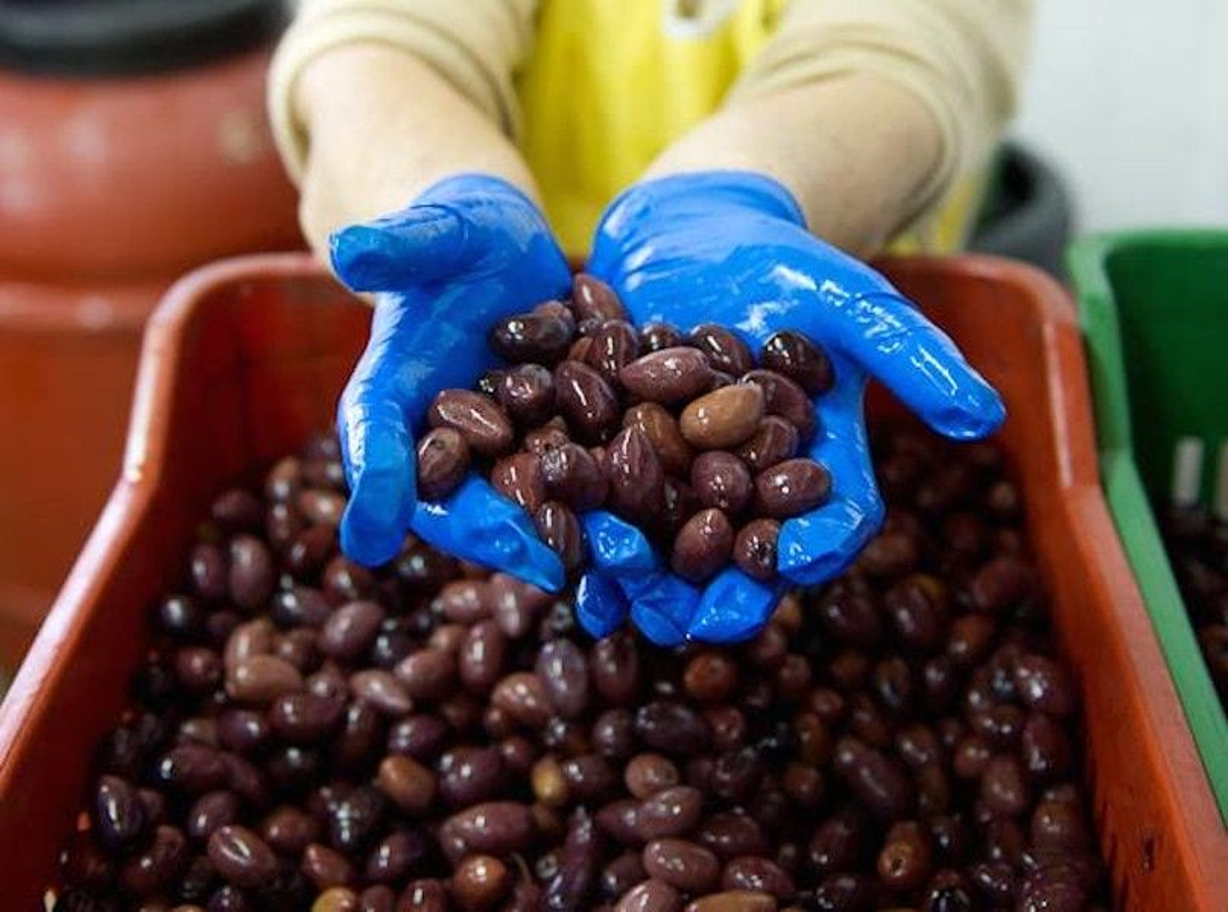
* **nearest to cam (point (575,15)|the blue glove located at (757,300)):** the blue glove located at (757,300)
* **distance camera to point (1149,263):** 99.8 centimeters
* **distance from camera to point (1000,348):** 97.4 centimeters
